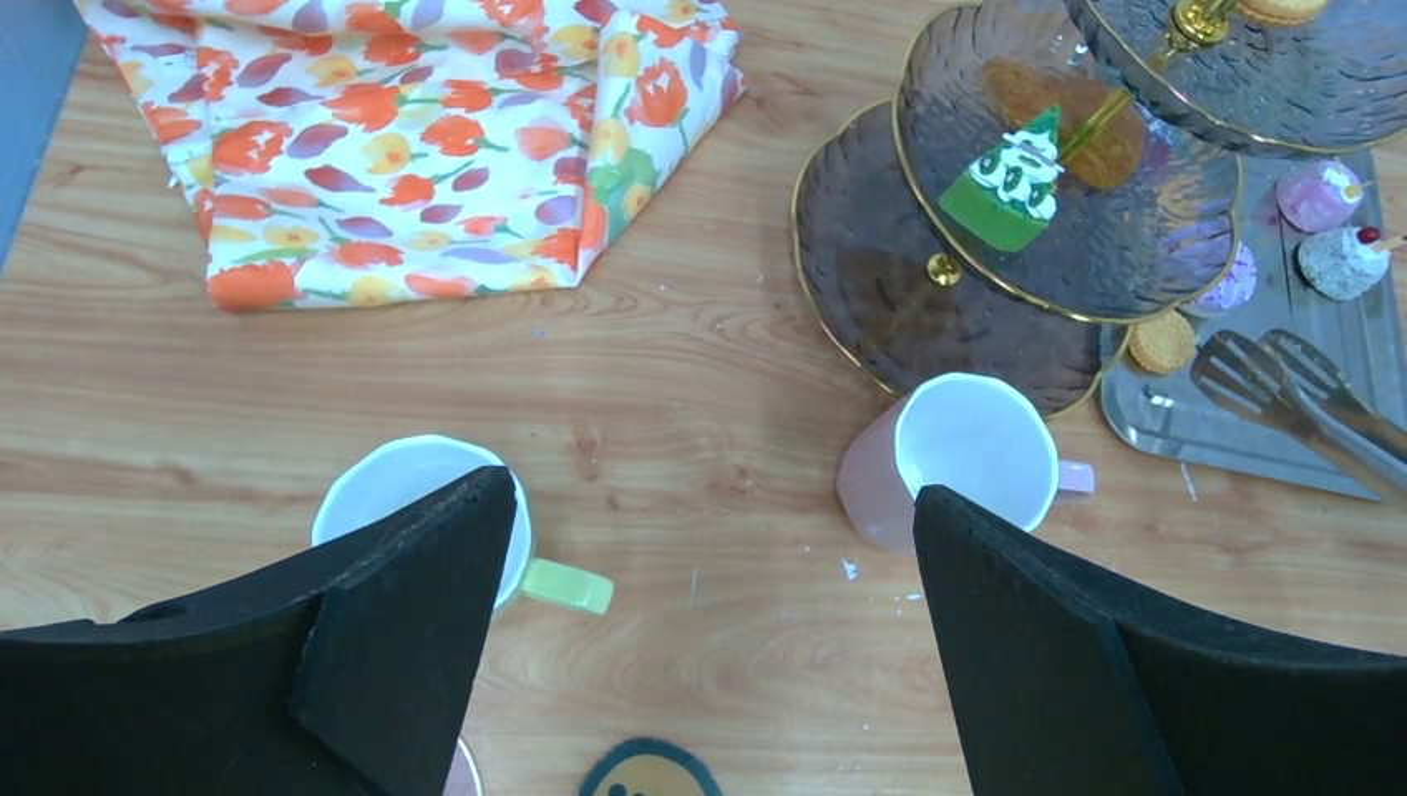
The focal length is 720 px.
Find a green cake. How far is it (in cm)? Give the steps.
Location: (1012, 174)
Endpoints: (991, 150), (1054, 213)
Size in pixels = sqrt((1054 - 991)**2 + (213 - 150)**2) = 89 px
Actual size ~ 4.3 cm
Distance = focal length * actual size / size in pixels = 720 * 4.3 / 89 = 34.8 cm
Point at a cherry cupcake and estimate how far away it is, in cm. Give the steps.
Location: (1341, 261)
Endpoints: (1344, 228), (1361, 293)
Size in pixels = sqrt((1361 - 1344)**2 + (293 - 228)**2) = 67 px
Actual size ~ 5.2 cm
Distance = focal length * actual size / size in pixels = 720 * 5.2 / 67 = 55.9 cm
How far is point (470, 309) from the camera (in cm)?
42.8
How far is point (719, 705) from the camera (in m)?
0.388
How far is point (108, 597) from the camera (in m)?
0.352
